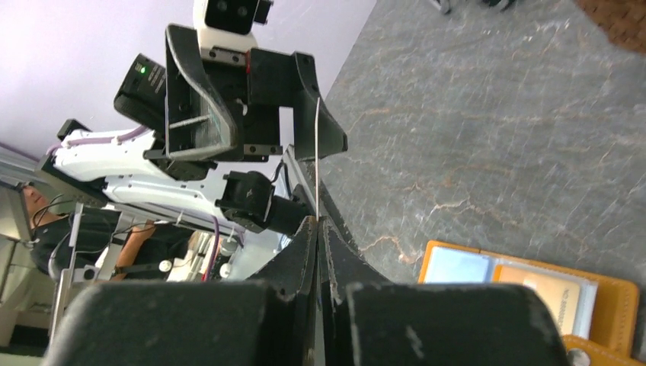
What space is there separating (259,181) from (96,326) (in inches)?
20.15

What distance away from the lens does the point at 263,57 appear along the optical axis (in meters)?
0.29

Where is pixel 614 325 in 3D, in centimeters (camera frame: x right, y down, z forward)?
(15.7, 7.6, 17.5)

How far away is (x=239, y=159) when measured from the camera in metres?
0.26

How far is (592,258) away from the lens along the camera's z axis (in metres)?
0.20

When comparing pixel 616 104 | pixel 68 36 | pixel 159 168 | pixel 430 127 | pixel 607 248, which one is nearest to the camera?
pixel 607 248

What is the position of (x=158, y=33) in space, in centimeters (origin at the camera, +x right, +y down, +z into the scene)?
(-33.7, -31.2, 67.7)

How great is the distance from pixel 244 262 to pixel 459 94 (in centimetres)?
66.5

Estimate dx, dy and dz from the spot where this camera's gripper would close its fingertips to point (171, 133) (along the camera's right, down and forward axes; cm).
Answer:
(-10.8, -5.4, 8.9)

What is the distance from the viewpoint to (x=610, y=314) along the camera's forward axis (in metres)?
0.18

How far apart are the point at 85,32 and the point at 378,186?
654mm

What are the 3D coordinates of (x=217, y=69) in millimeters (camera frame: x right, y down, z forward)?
(-87, -97, 275)

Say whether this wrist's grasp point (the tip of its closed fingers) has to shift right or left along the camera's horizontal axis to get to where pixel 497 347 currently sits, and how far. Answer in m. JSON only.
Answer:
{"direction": "right", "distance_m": 0.017}

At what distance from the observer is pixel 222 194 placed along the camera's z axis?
521 millimetres

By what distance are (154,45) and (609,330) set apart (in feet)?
2.64

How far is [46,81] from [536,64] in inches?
33.21

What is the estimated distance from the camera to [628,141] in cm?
20.7

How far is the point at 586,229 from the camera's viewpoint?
210mm

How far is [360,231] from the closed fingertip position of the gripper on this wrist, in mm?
294

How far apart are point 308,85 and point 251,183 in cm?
27.7

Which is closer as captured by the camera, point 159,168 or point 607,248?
point 607,248

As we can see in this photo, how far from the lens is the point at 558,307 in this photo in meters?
0.20

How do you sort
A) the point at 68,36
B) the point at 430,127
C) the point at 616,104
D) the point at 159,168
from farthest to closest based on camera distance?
the point at 68,36
the point at 159,168
the point at 430,127
the point at 616,104

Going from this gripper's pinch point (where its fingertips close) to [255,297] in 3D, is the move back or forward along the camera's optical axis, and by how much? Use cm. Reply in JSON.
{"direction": "back", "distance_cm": 11.6}

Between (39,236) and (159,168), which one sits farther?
(39,236)

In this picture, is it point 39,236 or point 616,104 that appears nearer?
point 616,104

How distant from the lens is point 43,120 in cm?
69.5
